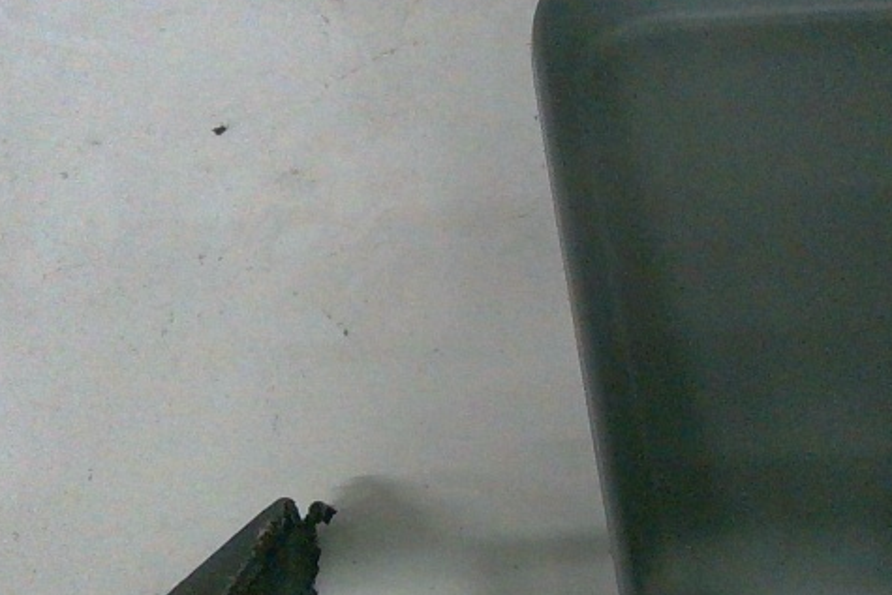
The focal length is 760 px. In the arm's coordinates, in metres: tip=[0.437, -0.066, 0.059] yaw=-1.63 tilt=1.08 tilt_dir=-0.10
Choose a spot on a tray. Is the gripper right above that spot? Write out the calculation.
Tray: pixel (838, 139)
Spot straight below the gripper: (603, 529)
Error right in the image ≈ 0.051 m
Error up in the image ≈ 0.075 m
Image right, in the arm's axes = (cos(yaw), sin(yaw)) = (cos(-1.63), sin(-1.63)) = (-0.059, -0.998)
Image up, in the arm's axes = (-sin(yaw), cos(yaw)) = (0.998, -0.059)
Move = error right × image right + error up × image up = 0.051 × (-0.059, -0.998) + 0.075 × (0.998, -0.059) = (0.072, -0.055) m
New position = tip + move = (0.437, -0.066) + (0.072, -0.055) = (0.509, -0.121) m
Length of the move = √(0.072² + (-0.055)²) = 0.091 m
Lined up (within 0.02 m)? 0.091 ≥ 0.02, so no
